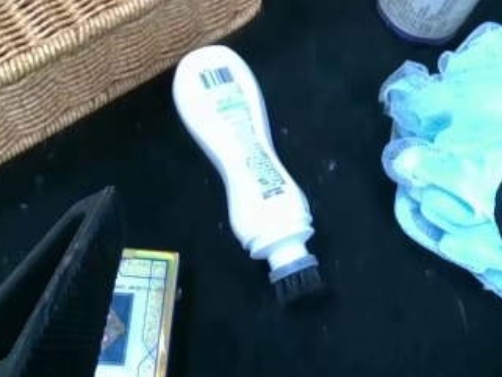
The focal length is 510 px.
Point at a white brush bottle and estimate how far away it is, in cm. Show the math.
Pixel: (244, 161)
Edges: (195, 50), (297, 271)
Size in the image = √((297 − 195)² + (271 − 50)²) = 243 px
True size ≈ 13.6 cm
Distance from the camera = focal length × true size ÷ size in the image = 510 × 13.6 ÷ 243 = 28.5 cm
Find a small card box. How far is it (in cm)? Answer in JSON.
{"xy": [125, 349], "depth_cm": 24.1}
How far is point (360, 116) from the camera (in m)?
0.326
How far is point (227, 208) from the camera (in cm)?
29.2
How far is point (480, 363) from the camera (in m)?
0.280
